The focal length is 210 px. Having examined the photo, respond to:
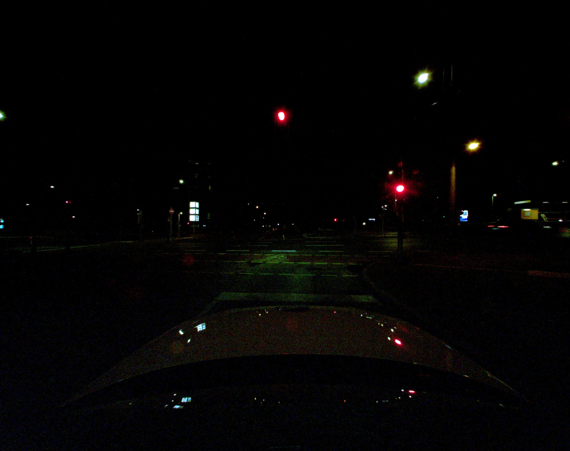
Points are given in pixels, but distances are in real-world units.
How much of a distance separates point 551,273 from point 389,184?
46720mm

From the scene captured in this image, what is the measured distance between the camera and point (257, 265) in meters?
8.37

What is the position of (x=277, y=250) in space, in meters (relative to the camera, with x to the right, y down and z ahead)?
(-0.73, 1.65, 13.43)

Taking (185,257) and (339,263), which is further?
(185,257)

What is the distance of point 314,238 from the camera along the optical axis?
24.7 meters

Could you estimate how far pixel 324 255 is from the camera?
11.2 metres

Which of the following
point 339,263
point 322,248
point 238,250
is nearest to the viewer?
point 339,263

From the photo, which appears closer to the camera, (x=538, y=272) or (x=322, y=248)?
(x=538, y=272)

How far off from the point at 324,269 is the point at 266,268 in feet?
7.00

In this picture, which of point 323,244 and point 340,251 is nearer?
point 340,251

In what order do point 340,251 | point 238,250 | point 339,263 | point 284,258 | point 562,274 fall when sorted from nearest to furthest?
point 562,274
point 339,263
point 284,258
point 340,251
point 238,250

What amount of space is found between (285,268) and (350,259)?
3661 mm

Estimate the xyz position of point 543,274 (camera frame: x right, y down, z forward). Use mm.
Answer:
(6907, 1343, 5793)

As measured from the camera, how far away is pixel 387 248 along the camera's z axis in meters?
14.4

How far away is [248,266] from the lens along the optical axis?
836cm

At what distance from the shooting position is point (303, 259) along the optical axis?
387 inches

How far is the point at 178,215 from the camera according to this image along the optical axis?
66.3 meters

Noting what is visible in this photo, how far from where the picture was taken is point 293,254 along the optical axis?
1162cm

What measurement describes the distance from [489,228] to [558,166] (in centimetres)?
7602

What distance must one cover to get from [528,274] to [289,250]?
10.4 meters

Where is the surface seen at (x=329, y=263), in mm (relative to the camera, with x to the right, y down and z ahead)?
(1717, 1631, 9052)

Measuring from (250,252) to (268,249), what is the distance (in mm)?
1679

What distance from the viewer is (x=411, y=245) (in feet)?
51.5
